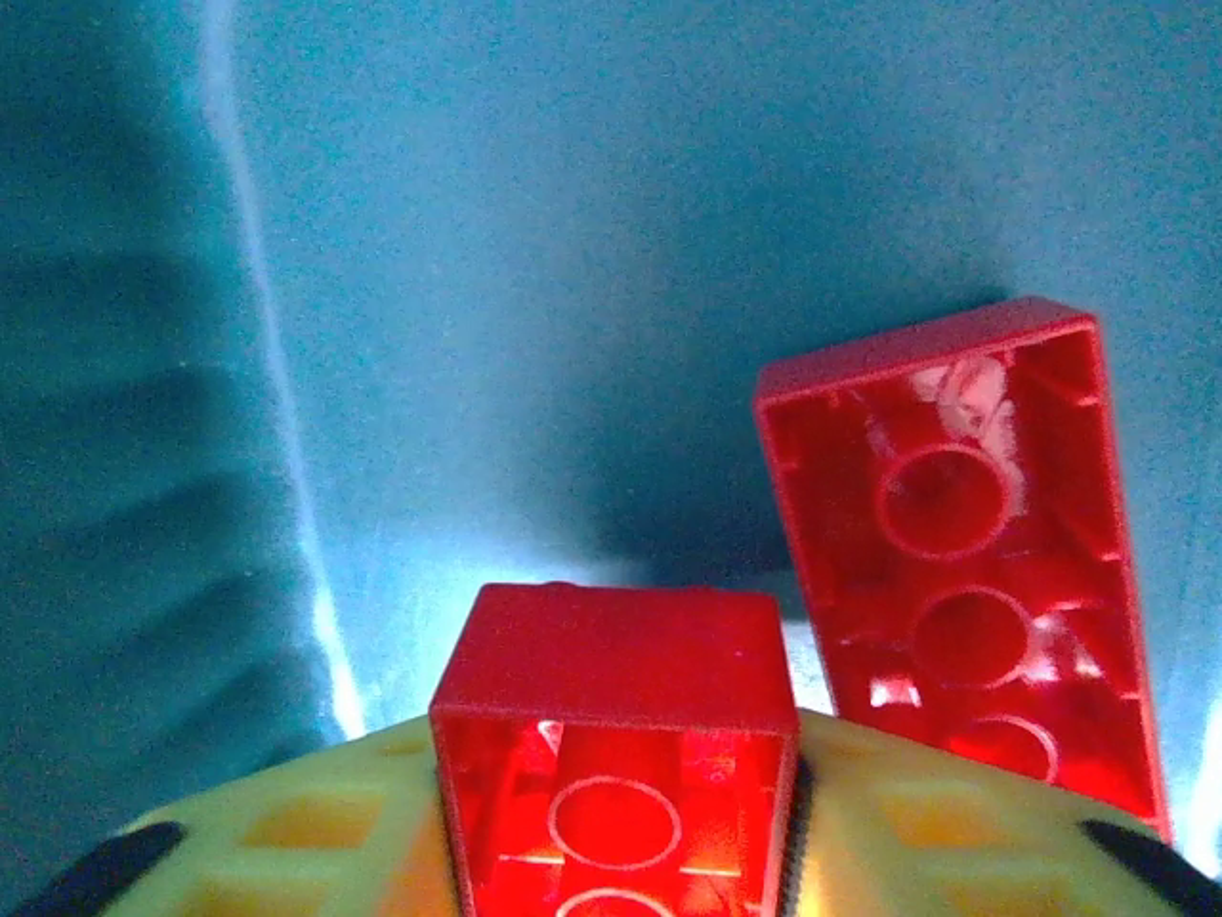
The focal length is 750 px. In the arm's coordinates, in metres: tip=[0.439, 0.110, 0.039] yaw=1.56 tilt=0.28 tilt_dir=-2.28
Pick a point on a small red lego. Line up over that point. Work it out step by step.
Small red lego: at (611, 660)
Going straight down, the gripper lands at: (624, 743)
Offset right in the image: about 0.002 m
Offset up in the image: about 0.019 m
Image right, in the arm's axes = (cos(yaw), sin(yaw)) = (cos(1.56), sin(1.56)) = (0.011, 1.000)
Image up, in the arm's axes = (-sin(yaw), cos(yaw)) = (-1.000, 0.011)
Move = offset right * image right + offset up * image up = 0.002 * (0.011, 1.000) + 0.019 * (-1.000, 0.011) = (-0.019, 0.002) m
New position = tip + move = (0.439, 0.110) + (-0.019, 0.002) = (0.420, 0.112) m
Length of the move = sqrt((-0.019)^2 + 0.002^2) = 0.019 m
Already lined up (within 0.02 m)? 0.019 < 0.02, so yes
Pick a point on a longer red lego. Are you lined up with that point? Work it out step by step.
Longer red lego: at (965, 564)
Going straight down, the gripper lands at: (624, 743)
Offset right in the image: about 0.038 m
Offset up in the image: about 0.024 m
Image right, in the arm's axes = (cos(yaw), sin(yaw)) = (cos(1.56), sin(1.56)) = (0.011, 1.000)
Image up, in the arm's axes = (-sin(yaw), cos(yaw)) = (-1.000, 0.011)
Move = offset right * image right + offset up * image up = 0.038 * (0.011, 1.000) + 0.024 * (-1.000, 0.011) = (-0.024, 0.038) m
New position = tip + move = (0.439, 0.110) + (-0.024, 0.038) = (0.415, 0.148) m
Length of the move = sqrt((-0.024)^2 + 0.038^2) = 0.045 m
Lined up (within 0.02 m)? 0.045 >= 0.02, so no
